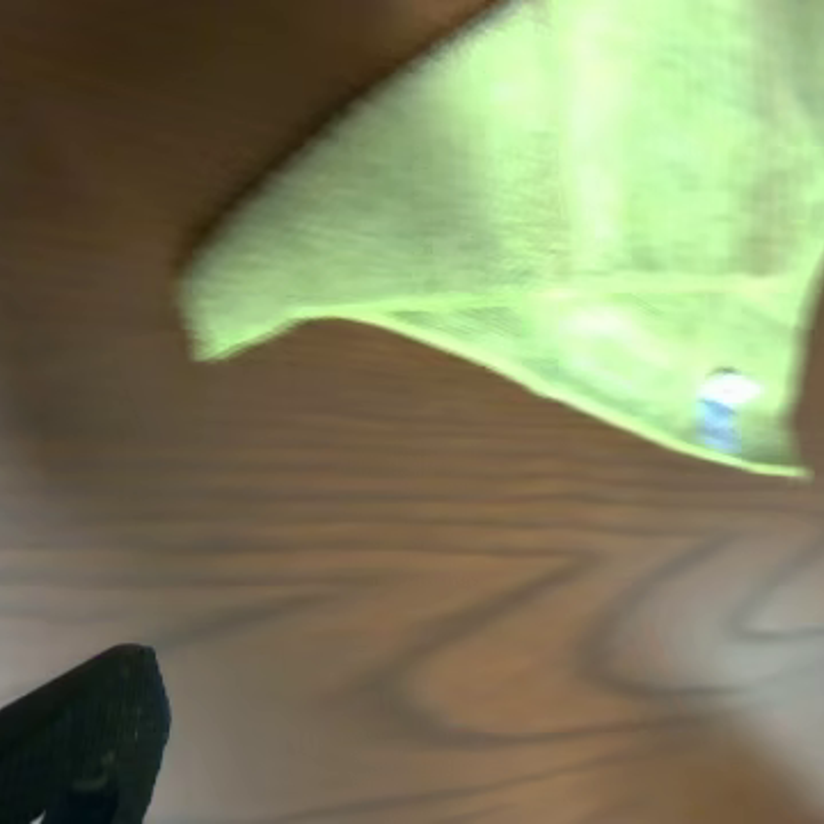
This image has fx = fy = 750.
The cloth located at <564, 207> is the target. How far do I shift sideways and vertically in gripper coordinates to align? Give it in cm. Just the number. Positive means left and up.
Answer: (-2.7, 2.1)
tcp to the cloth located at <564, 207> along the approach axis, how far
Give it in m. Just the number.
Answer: 0.206
